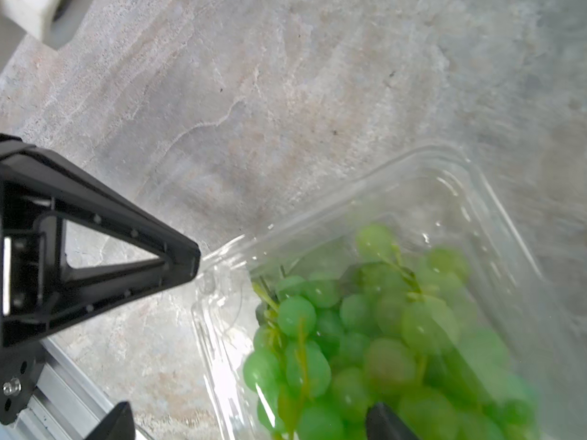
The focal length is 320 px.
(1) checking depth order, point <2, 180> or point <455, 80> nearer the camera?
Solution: point <2, 180>
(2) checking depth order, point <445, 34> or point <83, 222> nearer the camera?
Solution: point <83, 222>
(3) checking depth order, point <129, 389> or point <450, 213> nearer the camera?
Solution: point <450, 213>
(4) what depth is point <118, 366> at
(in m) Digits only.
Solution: 0.233
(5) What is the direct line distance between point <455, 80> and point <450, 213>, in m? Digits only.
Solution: 0.072
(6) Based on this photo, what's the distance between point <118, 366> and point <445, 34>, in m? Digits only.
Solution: 0.308
